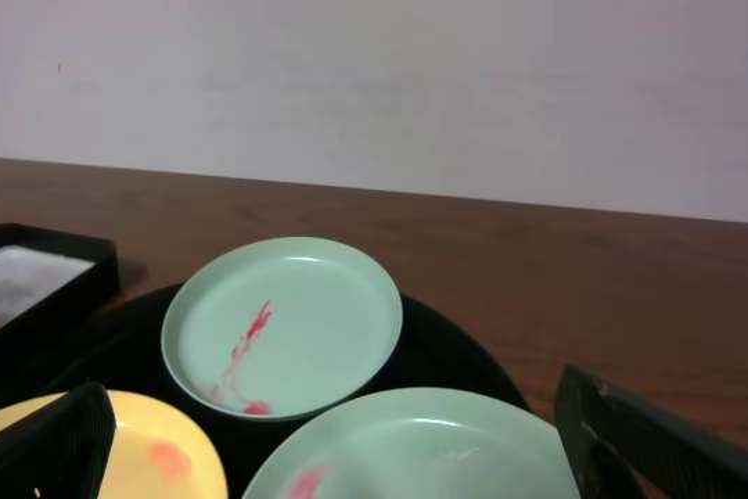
(1) Approach-axis distance from fingertips to the yellow plate @ (165, 465), please. Measure in cm.
Solution: 11.6
(2) How far left or right should I steer the arm to line up with the yellow plate @ (165, 465)? Measure in cm.
Solution: left by 9.3
